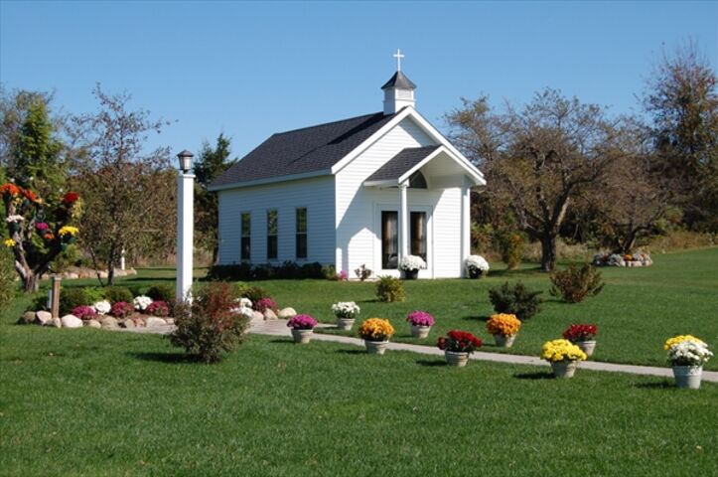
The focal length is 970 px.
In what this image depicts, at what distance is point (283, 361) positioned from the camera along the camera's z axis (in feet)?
49.8

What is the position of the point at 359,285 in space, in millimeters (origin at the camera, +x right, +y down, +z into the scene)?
(30, 1428, 29328)

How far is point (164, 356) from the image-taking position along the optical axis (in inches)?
611

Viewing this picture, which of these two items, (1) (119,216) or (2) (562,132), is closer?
(1) (119,216)

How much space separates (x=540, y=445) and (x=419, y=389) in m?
3.49

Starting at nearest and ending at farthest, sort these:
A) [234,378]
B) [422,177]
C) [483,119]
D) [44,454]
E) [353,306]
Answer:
[44,454] < [234,378] < [353,306] < [422,177] < [483,119]

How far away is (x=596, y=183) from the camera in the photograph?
122 ft

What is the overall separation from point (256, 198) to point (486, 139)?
1262cm

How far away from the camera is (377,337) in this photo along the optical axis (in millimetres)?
16078

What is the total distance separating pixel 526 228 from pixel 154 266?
23586mm

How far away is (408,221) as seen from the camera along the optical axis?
32.8 metres

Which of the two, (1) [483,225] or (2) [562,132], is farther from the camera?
(1) [483,225]

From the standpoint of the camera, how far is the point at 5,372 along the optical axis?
13875 millimetres

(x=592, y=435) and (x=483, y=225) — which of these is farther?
(x=483, y=225)

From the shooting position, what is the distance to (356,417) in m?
10.9

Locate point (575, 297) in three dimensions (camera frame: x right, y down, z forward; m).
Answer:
(5.35, 1.46, 23.95)

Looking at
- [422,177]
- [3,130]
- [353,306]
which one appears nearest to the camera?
[353,306]

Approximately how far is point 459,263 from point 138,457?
2529 cm

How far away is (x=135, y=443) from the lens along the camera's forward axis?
9602mm

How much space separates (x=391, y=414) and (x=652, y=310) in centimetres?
1336

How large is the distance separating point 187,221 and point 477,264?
15.7 metres

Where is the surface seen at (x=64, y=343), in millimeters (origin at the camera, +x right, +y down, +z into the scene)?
(-5129, 1822, 16844)

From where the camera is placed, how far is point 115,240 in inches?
1042
